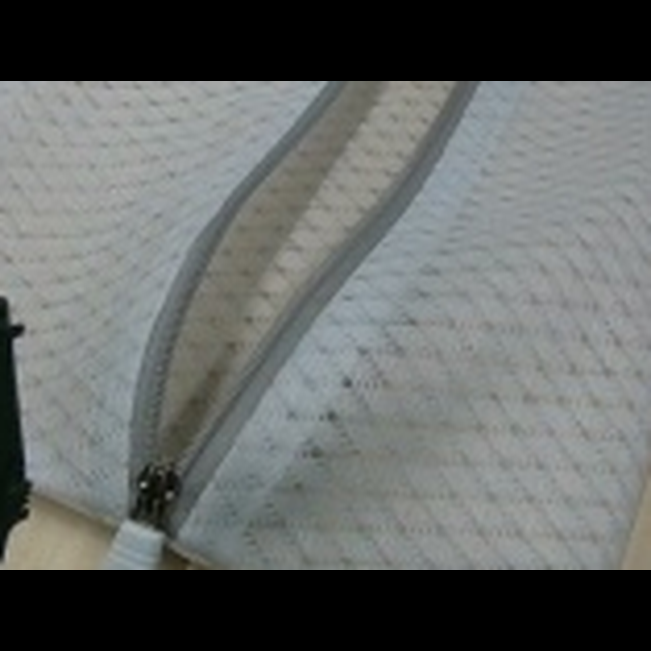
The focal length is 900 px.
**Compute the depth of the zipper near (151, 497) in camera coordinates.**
155 mm

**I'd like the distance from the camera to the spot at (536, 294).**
192 mm

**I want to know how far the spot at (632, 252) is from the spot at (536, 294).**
28 mm

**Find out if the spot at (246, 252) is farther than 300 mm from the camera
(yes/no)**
no

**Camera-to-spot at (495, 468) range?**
171 mm

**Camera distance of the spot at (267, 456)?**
158 mm

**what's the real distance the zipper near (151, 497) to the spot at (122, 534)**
8 mm

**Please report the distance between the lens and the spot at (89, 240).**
188 mm

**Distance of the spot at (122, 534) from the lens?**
153 mm

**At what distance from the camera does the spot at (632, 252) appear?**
203 mm

